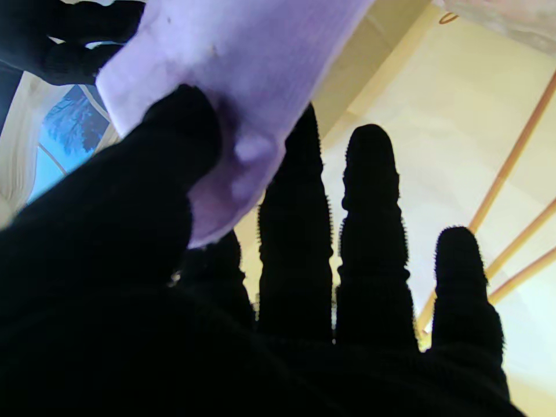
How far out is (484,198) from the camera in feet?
1.352

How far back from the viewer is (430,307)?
0.430 m

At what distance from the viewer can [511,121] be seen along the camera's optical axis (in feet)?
1.311

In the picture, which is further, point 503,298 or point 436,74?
point 436,74

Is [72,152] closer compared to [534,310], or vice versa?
[534,310]

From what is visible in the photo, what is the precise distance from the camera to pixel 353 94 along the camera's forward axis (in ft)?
1.142

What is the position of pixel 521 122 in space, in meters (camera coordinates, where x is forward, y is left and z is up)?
(0.393, -0.315, 0.112)

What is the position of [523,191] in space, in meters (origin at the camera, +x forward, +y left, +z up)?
(0.387, -0.311, 0.021)

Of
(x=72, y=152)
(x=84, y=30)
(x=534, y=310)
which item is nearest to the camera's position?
(x=84, y=30)

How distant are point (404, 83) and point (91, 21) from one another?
0.446m

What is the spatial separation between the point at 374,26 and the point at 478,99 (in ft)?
0.721

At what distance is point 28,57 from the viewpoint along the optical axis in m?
0.173

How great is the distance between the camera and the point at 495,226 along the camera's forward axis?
402 mm

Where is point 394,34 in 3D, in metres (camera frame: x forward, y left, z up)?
(0.329, -0.124, 0.185)

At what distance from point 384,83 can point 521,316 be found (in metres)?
0.382

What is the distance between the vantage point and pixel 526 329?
0.371 meters

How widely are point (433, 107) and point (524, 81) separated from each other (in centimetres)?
11.1

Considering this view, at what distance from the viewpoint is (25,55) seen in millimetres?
172

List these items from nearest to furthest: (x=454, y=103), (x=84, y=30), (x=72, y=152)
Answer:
(x=84, y=30), (x=454, y=103), (x=72, y=152)

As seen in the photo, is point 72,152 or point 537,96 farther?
point 72,152

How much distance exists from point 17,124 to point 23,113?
0.035m

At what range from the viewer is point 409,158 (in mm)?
473

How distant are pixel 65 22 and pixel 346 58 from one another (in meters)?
0.237
